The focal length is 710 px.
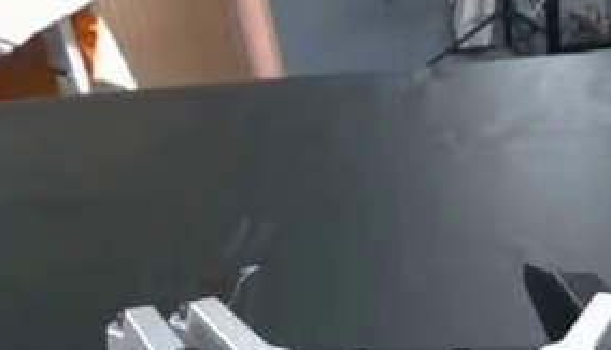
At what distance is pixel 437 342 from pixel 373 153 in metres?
0.193

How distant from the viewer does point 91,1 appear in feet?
4.282

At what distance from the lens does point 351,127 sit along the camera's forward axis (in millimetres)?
554

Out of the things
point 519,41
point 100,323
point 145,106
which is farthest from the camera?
point 519,41

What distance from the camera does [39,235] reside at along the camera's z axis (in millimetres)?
507

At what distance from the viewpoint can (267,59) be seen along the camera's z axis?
1712 mm

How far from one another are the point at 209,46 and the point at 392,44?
3.307 ft

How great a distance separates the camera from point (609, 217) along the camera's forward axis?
40.3 cm

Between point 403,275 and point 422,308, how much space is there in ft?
0.094

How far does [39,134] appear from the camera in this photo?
25.82 inches

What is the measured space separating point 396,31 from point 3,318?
269.9cm

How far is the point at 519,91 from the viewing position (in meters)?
0.555

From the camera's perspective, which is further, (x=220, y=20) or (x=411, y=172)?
(x=220, y=20)

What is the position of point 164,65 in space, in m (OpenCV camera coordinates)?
(-0.407, -0.323, 2.082)

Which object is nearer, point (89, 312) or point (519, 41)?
point (89, 312)

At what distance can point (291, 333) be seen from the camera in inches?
14.85

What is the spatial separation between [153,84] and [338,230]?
1740 millimetres

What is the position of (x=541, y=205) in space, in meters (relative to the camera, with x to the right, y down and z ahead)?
(0.144, 0.018, 0.425)

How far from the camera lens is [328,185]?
0.491m

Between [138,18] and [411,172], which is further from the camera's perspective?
[138,18]

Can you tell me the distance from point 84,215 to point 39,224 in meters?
0.032

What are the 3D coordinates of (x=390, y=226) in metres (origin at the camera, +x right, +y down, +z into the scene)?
(0.053, 0.031, 0.438)

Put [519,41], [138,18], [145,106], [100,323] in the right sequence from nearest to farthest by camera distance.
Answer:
[100,323] → [145,106] → [138,18] → [519,41]
